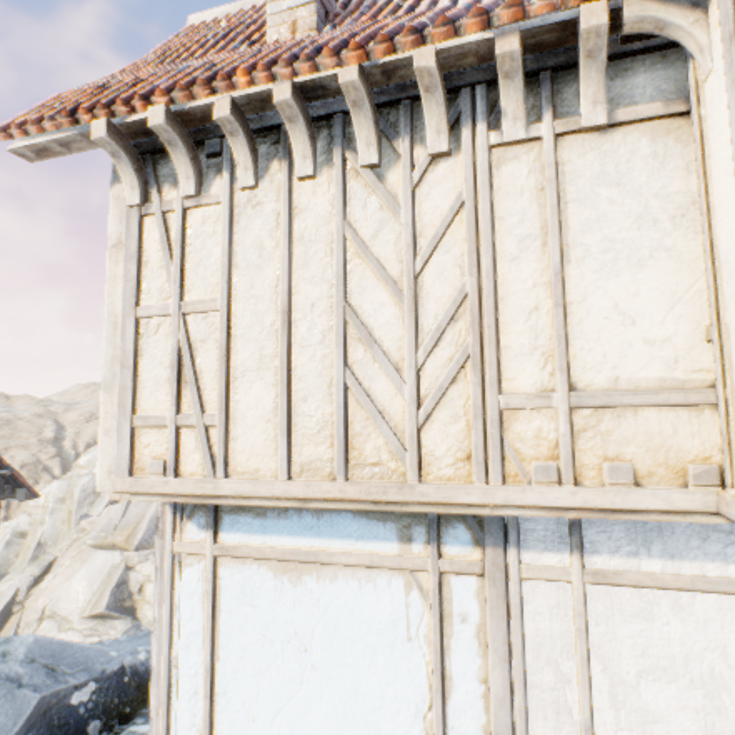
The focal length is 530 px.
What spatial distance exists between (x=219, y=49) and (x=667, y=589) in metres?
6.11

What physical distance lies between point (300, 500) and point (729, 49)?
3607 mm

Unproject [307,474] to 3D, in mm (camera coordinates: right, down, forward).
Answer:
(-435, 767, 3869)

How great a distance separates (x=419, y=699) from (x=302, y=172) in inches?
160

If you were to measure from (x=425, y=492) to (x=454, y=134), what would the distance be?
98.4 inches

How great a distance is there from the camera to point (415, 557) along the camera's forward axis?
4.12 metres

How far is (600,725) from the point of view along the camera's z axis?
364cm

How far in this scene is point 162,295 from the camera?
175 inches

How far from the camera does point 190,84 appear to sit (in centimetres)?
398

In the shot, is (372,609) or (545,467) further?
(372,609)

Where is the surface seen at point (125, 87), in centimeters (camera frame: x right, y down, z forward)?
(-201, -234, 442)

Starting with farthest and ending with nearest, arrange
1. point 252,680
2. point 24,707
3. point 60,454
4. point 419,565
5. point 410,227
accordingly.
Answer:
point 60,454 → point 24,707 → point 252,680 → point 419,565 → point 410,227

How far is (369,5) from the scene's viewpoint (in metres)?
5.27

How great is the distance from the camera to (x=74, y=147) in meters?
4.60

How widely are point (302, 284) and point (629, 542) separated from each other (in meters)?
2.96

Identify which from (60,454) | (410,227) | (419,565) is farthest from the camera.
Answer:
(60,454)

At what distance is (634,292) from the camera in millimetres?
3276

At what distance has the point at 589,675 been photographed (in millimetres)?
3656

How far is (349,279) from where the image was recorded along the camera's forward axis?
3.91m

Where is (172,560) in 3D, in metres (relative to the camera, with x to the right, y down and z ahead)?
(-1.74, 1.72, 4.81)

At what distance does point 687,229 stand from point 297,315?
2.64 metres

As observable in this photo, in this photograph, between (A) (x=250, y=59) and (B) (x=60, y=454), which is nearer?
(A) (x=250, y=59)

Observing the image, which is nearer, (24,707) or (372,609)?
(372,609)
